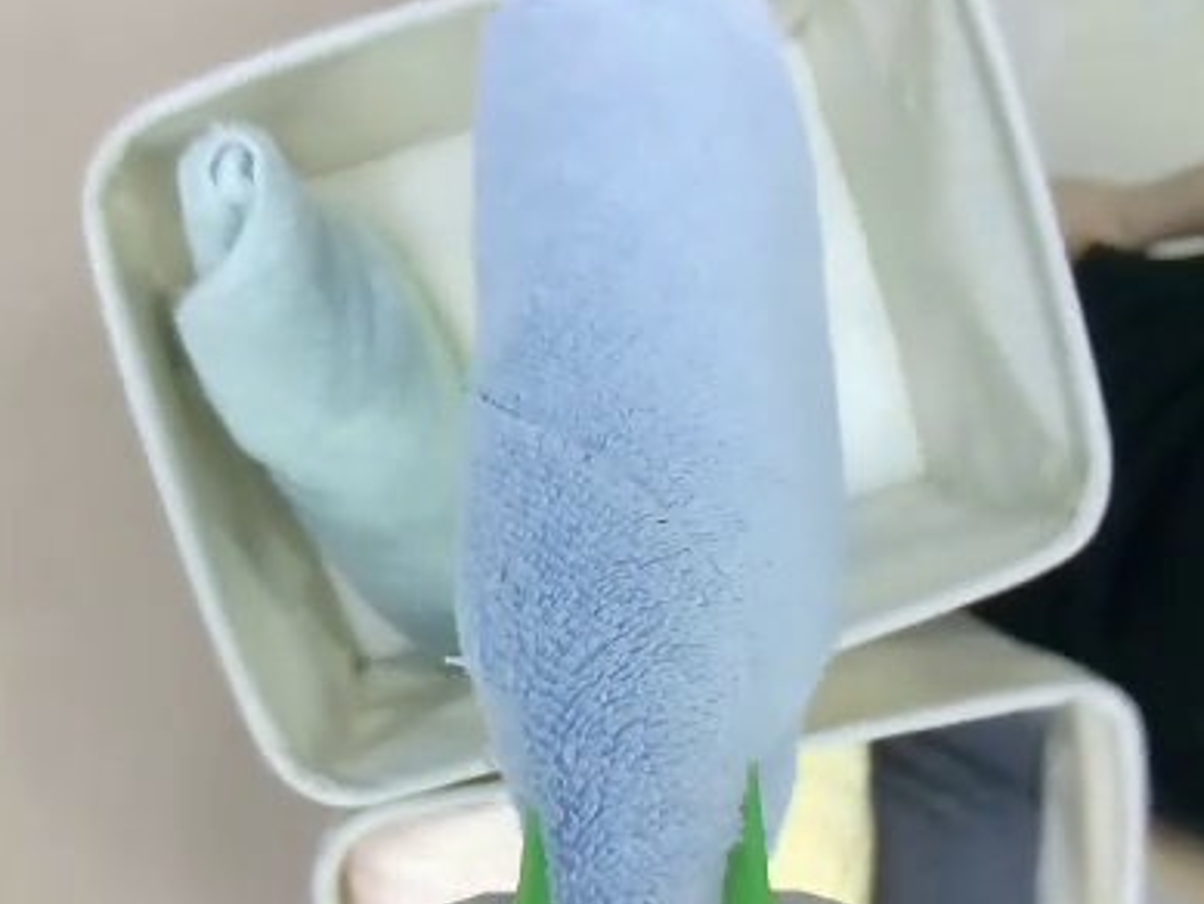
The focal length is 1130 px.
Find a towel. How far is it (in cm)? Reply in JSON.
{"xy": [636, 540], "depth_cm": 14.1}
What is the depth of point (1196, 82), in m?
1.377
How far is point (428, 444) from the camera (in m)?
0.337
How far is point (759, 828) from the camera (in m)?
0.133
